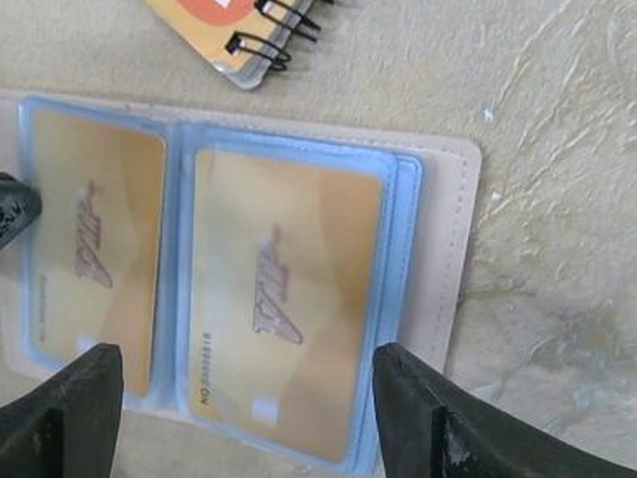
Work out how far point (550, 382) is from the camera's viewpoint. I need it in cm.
17.5
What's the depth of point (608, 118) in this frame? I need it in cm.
15.7
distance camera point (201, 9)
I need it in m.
0.168
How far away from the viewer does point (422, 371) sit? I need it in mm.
123
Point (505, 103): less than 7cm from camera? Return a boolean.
False
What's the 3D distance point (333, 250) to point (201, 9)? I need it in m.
0.072
